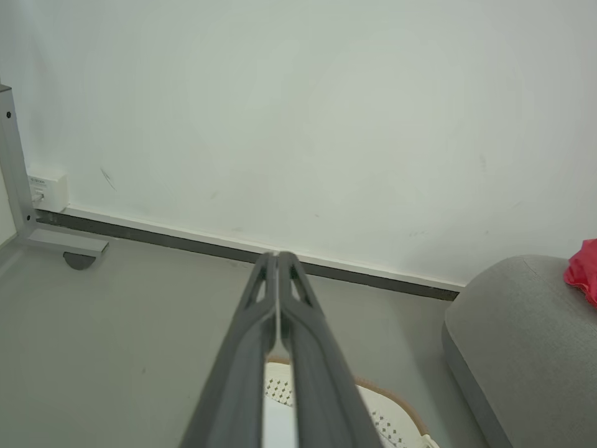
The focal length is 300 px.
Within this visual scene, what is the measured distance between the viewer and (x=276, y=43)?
1.986 ft

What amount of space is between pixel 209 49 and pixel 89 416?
2.274 ft

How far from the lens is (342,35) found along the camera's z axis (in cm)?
60.9

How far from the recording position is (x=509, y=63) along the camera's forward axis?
25.91 inches

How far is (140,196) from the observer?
74.4 centimetres

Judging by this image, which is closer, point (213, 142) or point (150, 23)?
point (150, 23)

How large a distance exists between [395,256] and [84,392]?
0.798 m

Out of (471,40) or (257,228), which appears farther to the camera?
(257,228)

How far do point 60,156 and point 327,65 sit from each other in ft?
2.125

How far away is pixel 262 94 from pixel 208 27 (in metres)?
0.158

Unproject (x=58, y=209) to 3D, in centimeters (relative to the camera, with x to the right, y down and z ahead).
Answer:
(-59.8, -3.8, 69.8)

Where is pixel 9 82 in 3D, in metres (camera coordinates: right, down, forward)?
(-0.620, -0.308, 0.584)

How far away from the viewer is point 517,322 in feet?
1.821

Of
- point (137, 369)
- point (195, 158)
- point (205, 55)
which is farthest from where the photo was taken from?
point (195, 158)

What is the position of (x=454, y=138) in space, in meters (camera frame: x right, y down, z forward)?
(0.358, -0.196, 0.732)

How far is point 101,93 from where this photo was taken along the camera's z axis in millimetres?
617

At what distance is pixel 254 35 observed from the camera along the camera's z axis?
0.594 meters

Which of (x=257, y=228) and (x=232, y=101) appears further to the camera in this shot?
(x=257, y=228)

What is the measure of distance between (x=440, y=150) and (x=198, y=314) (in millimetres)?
676

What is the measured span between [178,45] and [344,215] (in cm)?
54.0

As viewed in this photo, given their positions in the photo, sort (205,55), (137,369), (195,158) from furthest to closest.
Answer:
(195,158) > (205,55) > (137,369)

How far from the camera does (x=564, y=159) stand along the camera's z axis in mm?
777

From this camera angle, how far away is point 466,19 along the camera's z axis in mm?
611
